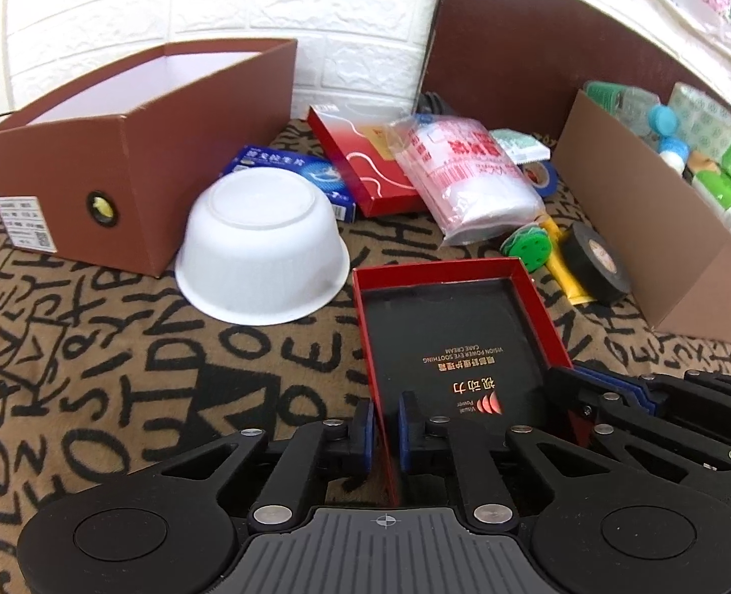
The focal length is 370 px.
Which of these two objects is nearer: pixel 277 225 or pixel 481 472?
pixel 481 472

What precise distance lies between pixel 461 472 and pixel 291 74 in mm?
413

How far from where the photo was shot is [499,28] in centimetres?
33.3

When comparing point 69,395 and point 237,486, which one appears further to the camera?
point 69,395

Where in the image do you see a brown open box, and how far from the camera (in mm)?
(133, 126), 145 mm

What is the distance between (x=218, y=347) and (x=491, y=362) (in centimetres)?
14.1

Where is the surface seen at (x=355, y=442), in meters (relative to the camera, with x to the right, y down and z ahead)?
(-0.003, 0.041, 0.101)

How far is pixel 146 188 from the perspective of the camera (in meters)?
0.176

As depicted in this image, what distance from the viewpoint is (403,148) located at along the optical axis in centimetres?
27.6

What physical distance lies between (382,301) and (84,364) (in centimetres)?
17.3

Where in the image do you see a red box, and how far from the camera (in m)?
(363, 166), 0.266 m

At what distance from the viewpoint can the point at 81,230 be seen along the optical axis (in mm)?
189

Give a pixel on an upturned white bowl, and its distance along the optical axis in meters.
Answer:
(263, 247), 0.186 meters

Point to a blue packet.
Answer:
(292, 168)

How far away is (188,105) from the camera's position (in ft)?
0.609

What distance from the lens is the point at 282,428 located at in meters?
0.162

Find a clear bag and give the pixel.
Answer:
(474, 176)

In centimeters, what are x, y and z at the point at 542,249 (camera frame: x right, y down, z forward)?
(13.3, -3.7, 26.1)

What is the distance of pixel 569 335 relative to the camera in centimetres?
23.3

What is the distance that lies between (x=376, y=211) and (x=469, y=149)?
86 mm

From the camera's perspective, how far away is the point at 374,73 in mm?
399

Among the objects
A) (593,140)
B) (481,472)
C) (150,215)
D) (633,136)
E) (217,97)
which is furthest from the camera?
(593,140)
